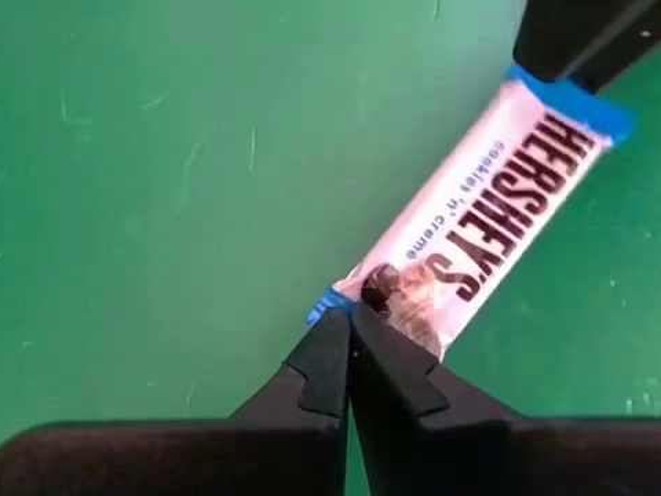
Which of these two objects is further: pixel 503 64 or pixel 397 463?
pixel 503 64

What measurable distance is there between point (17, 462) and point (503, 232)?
0.327 feet

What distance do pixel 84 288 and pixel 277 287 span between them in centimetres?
5.3

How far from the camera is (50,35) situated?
0.143 meters

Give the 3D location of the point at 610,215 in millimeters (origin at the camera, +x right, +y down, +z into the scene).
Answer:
(69, -8, 114)

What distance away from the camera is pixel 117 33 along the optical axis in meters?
0.141

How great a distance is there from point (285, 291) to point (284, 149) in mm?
40

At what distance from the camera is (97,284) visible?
11.7 centimetres

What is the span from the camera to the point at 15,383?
11.1 centimetres

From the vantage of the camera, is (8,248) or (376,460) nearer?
(376,460)

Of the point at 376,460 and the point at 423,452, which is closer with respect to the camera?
the point at 423,452

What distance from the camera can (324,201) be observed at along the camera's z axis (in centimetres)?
11.9

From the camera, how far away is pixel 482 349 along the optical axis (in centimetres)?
10.7

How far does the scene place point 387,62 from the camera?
13.1cm

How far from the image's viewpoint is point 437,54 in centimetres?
13.0

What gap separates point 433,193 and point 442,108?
3.0 centimetres

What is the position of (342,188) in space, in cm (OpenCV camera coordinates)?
(0.3, -1.6, 12.0)

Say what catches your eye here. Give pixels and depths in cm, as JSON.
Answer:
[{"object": "slim white-and-blue candy bar", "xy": [482, 207], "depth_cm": 10.8}]
